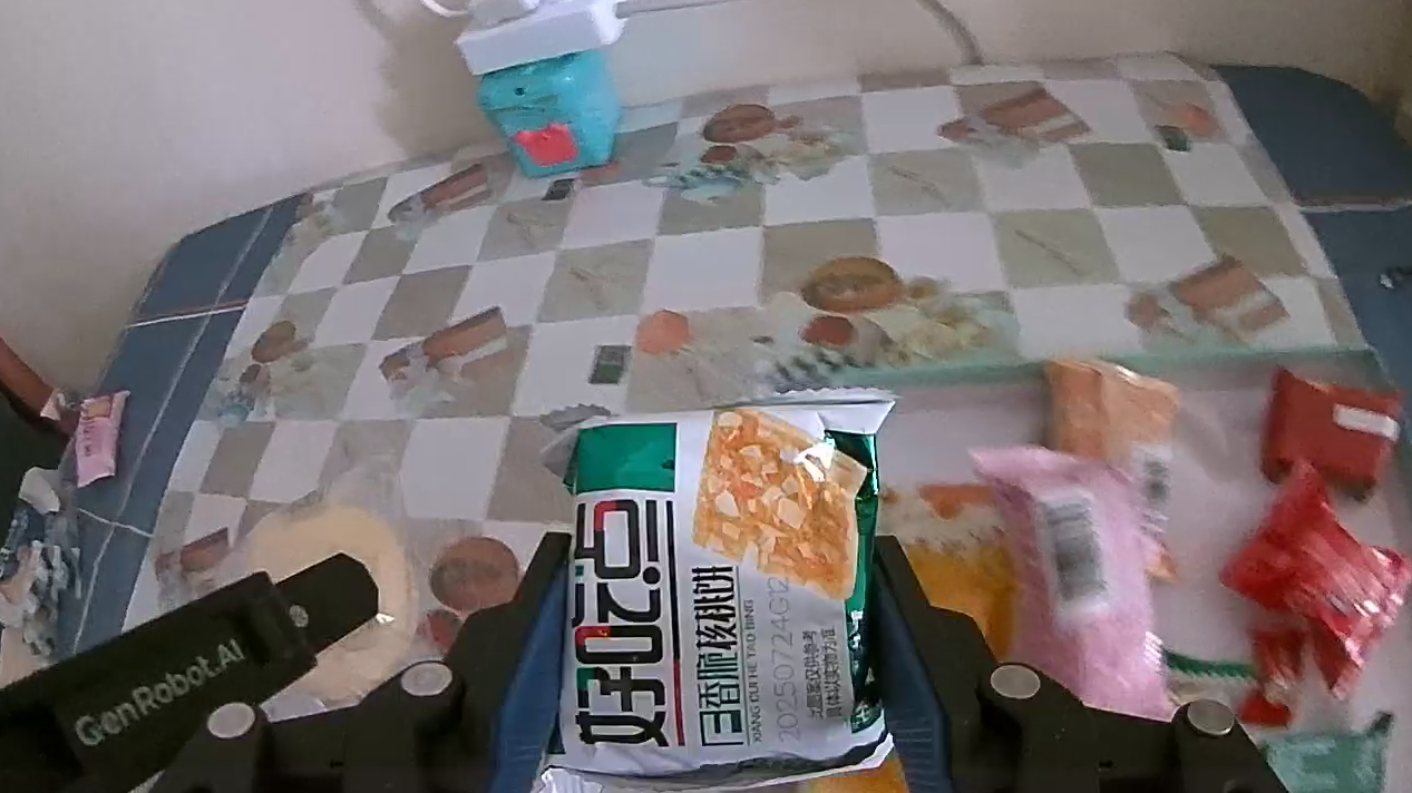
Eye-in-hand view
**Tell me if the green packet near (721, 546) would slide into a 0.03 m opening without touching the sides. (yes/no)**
No.

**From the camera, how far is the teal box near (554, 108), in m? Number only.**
0.415

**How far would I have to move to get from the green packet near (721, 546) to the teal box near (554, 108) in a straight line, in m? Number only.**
0.387

